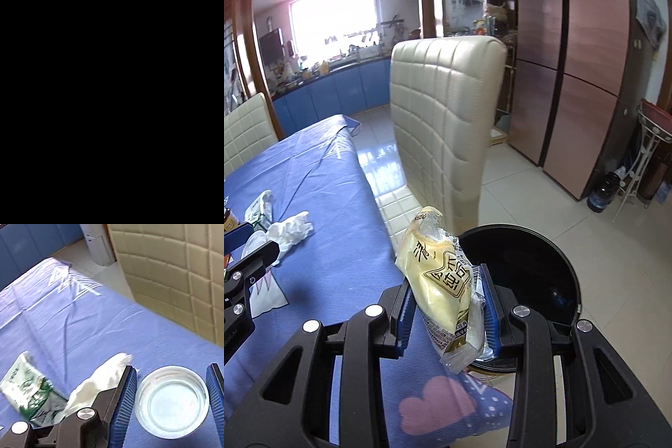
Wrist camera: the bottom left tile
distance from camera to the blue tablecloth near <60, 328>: 35.3 centimeters
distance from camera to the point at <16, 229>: 254.7 centimeters
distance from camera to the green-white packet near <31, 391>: 24.2 centimeters
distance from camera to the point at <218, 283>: 36.6 centimeters
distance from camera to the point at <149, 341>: 27.0 centimeters
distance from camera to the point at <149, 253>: 49.9 centimeters
